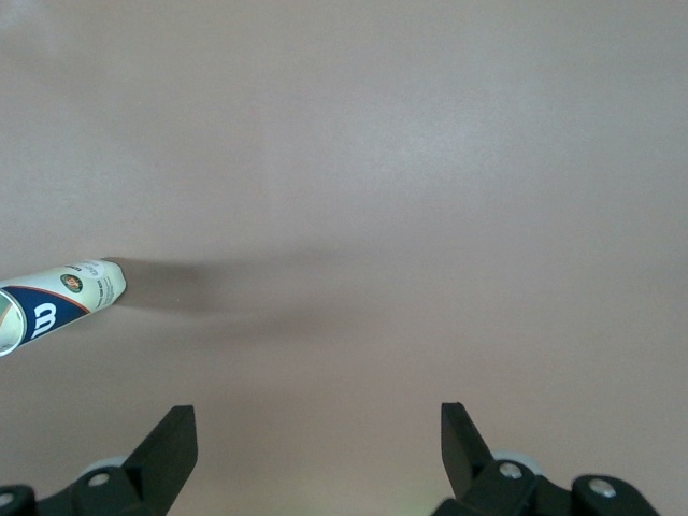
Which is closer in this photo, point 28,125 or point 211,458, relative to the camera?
point 28,125

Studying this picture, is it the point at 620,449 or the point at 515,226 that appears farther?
the point at 620,449

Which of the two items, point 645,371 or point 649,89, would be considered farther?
point 645,371

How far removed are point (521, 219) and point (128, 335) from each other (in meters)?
0.621

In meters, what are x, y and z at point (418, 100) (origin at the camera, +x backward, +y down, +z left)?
(-0.579, -0.222, -0.101)

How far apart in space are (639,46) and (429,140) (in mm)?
307

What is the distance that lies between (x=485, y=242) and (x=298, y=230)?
27.5 cm

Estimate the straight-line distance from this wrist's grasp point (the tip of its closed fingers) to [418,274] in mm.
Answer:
472

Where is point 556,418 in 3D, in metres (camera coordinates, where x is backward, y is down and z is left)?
(-0.654, 0.252, -0.333)

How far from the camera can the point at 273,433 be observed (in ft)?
2.185

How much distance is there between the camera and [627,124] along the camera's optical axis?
57.8 cm

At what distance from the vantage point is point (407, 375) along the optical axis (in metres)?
0.646

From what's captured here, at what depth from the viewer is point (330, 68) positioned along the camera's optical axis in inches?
22.59

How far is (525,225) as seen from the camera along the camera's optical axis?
60.4 centimetres

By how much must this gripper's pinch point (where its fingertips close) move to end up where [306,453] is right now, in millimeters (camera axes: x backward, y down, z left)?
(-507, 253, 53)

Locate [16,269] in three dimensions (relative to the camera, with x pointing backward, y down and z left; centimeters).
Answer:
(-62.8, 1.5, 50.3)

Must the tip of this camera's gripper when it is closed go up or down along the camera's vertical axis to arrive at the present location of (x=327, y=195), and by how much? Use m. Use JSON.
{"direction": "up", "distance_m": 0.153}

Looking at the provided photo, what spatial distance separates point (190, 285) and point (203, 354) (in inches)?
4.35

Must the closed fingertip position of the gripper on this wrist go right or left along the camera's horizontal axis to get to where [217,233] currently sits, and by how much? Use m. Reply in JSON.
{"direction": "left", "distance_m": 0.179}

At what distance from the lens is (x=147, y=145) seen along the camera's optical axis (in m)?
0.595

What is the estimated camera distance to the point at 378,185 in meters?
0.599

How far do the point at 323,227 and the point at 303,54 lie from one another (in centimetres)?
24.1

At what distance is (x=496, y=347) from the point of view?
0.636 metres

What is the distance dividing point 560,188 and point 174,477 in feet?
2.010

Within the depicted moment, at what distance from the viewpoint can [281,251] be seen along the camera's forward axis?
2.025 feet
